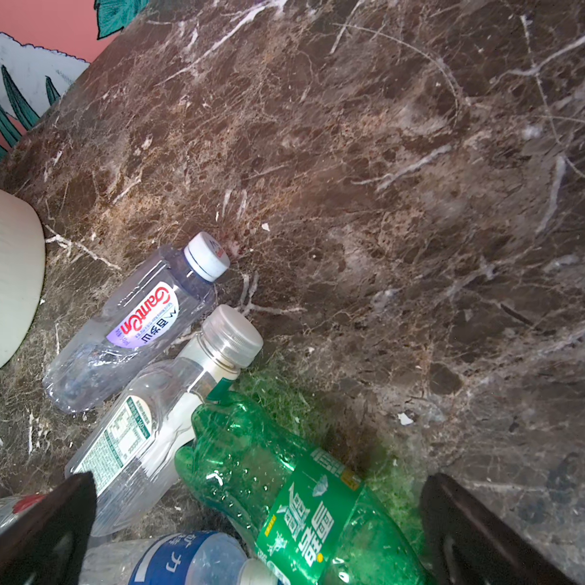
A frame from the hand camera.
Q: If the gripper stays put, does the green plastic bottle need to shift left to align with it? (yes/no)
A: yes
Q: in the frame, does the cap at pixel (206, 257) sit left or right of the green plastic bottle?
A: left
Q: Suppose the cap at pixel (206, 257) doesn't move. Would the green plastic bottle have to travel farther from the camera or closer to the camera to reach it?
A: farther
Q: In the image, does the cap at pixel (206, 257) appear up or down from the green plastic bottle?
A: up
